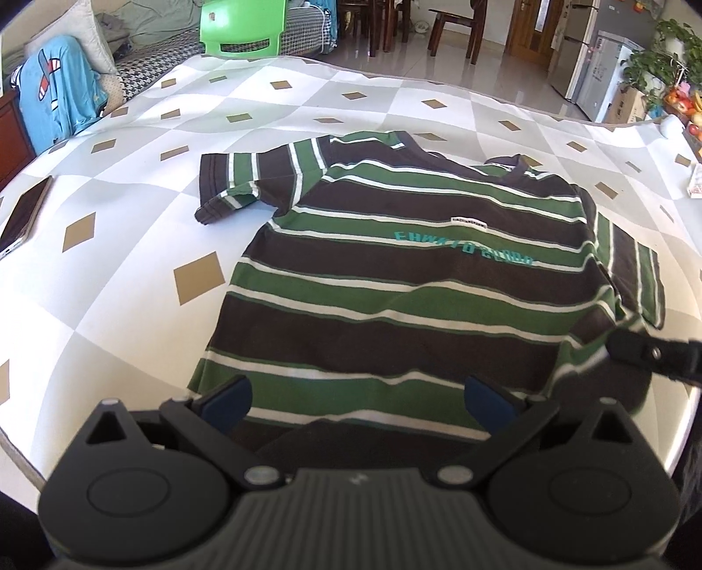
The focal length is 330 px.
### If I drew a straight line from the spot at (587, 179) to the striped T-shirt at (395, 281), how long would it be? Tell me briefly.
The distance from the spot at (587, 179) to the striped T-shirt at (395, 281) is 48.3 centimetres.

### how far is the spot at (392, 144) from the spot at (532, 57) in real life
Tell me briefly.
From the spot at (532, 57) to the spot at (392, 144) it is 459.8 centimetres.

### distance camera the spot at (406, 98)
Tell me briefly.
The range from the camera to the spot at (406, 98) is 59.8 centimetres.

